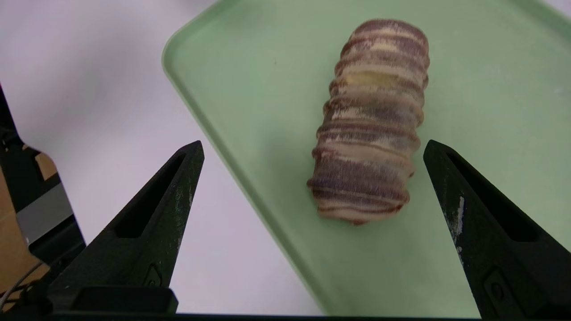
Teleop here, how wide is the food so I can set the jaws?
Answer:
6.3 centimeters
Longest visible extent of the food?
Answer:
14.7 centimeters
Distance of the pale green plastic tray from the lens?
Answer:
26.9 centimeters
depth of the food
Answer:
18.2 centimeters
